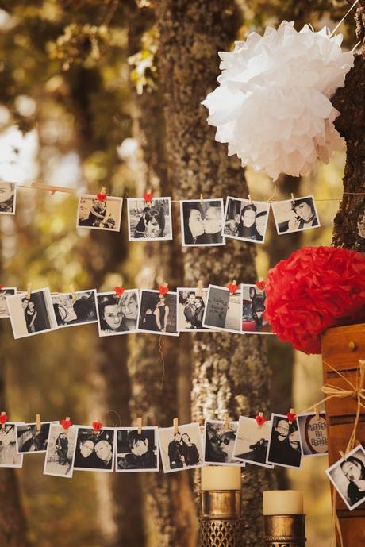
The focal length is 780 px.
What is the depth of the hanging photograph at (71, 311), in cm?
308.6
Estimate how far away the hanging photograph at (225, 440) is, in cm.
302.9
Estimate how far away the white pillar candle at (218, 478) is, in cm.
258.6
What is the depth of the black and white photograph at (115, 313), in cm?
310.2
